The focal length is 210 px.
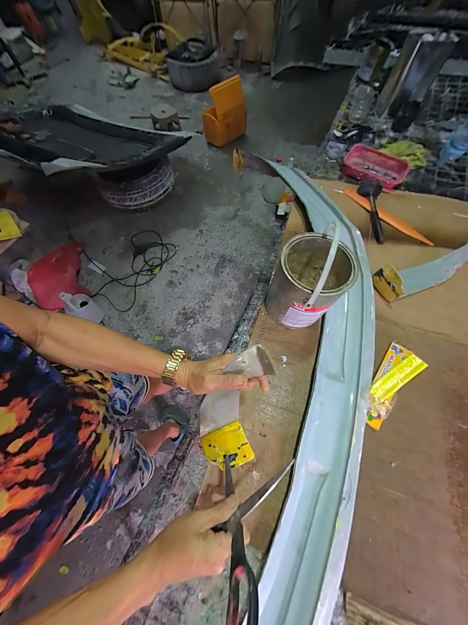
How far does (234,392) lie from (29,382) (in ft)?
0.965

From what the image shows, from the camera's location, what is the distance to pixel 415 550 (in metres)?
0.400

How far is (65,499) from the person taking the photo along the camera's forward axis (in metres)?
0.278

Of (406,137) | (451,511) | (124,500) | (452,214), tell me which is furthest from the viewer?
(406,137)

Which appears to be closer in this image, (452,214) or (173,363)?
(173,363)

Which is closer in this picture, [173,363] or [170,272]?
[173,363]

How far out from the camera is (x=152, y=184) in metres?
1.635

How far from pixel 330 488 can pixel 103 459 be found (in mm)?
441

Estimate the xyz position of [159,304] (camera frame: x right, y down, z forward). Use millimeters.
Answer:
(-513, -58, 1473)

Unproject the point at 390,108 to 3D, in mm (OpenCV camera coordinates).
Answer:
(770, -1002, 1053)

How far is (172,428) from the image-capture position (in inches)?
42.53

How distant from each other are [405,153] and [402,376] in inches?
37.07

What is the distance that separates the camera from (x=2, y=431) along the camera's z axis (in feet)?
0.692

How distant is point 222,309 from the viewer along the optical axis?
1440 millimetres

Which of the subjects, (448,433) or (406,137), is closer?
(448,433)

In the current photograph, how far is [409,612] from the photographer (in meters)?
0.366

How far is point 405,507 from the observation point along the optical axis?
0.428m

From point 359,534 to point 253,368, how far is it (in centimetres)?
44.2

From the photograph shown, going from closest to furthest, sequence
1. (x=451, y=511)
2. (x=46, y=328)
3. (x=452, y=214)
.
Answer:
(x=46, y=328) < (x=451, y=511) < (x=452, y=214)

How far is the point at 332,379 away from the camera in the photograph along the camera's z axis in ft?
1.743

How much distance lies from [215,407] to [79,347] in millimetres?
249

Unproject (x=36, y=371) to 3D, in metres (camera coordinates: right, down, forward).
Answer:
(-0.250, 0.075, 0.271)

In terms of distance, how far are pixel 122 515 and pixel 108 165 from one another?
192.5 cm
